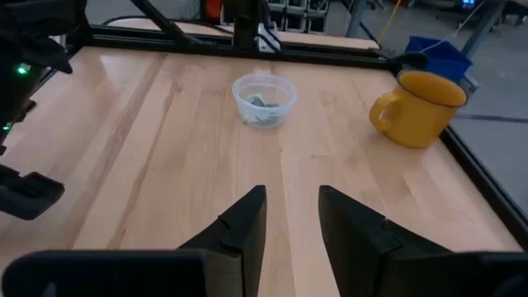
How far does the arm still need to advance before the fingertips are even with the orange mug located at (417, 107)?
30.3 cm

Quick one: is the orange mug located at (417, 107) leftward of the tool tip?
no

